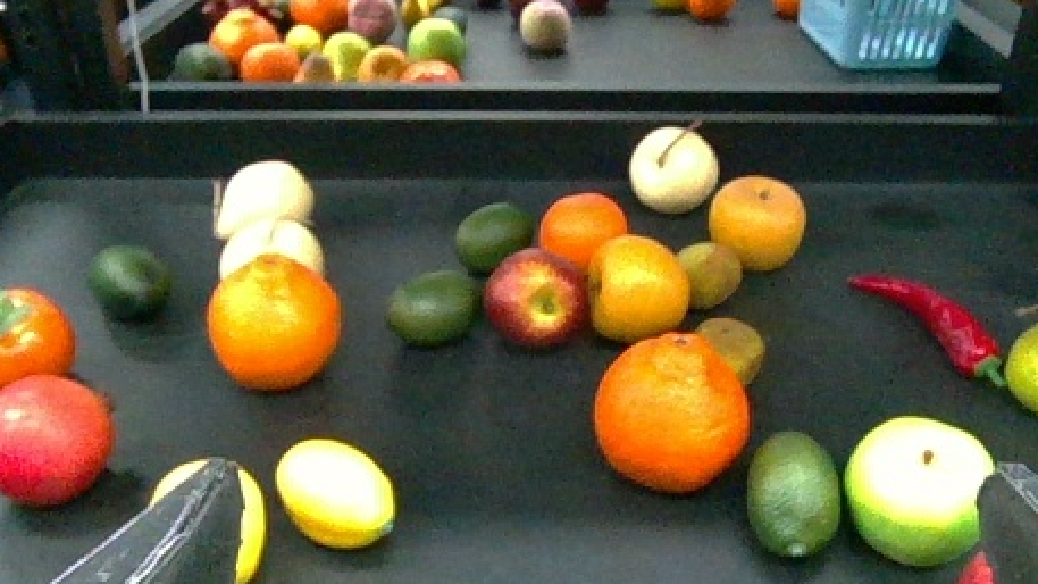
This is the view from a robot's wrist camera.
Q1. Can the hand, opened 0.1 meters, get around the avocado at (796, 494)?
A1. yes

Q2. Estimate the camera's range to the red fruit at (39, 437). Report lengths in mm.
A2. 558 millimeters

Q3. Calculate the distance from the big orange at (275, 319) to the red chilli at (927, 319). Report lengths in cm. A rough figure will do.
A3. 53 centimeters

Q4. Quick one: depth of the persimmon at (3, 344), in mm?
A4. 640 millimeters

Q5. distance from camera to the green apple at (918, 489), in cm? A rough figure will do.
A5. 52 centimeters

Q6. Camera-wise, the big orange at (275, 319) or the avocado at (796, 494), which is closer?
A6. the avocado

